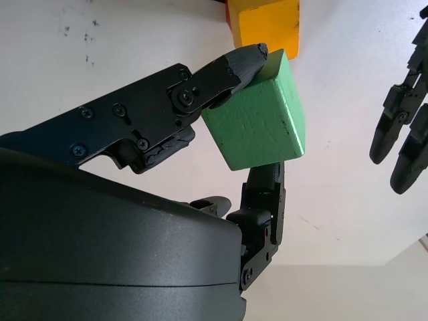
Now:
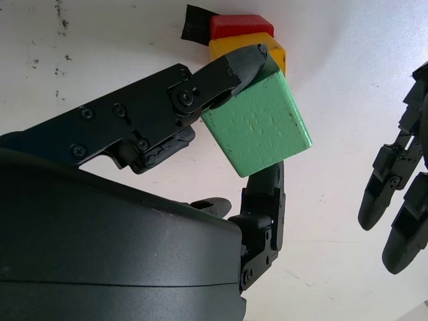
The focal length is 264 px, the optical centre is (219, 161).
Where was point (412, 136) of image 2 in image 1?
[420, 73]
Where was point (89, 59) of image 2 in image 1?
[115, 23]
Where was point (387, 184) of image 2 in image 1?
[396, 120]
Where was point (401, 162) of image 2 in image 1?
[409, 98]
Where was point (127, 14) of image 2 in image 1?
out of view
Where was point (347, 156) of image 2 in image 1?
[355, 102]
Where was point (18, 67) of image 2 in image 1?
[50, 35]
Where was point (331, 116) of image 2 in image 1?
[341, 65]
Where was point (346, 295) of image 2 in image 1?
[352, 235]
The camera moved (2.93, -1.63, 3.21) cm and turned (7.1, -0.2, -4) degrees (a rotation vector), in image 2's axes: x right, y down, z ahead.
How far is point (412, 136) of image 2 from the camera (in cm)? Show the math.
Match in image 1: (420, 73)
Lens distortion: small
With the camera's turn undone = (420, 73) rotated by (-7.1, 0.2, 4) degrees = (420, 122)
Parallax in y = 122 - 136 = -14 px
Pixels from centre = 122 - 161 = -39 px
Depth = (focal length * move down - pixels from centre * move ahead) / parallax = (264 * (-1.63) - (-39) * 3.21) / (-14) = (-430.32 - (-125.19)) / (-14) = -305.13 / (-14) = 21.8 cm
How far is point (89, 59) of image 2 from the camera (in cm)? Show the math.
Match in image 1: (115, 23)
Lens distortion: small
With the camera's turn undone = (115, 23) rotated by (-7.1, 0.2, 4) degrees = (130, 56)
Parallax in x = 130 - 89 = 41 px
Pixels from centre = 130 - 219 = -89 px
Depth = (focal length * move right - pixels from centre * move ahead) / parallax = (264 * 2.93 - (-89) * 3.21) / 41 = (773.52 - (-285.69)) / 41 = 1059.21 / 41 = 25.8 cm
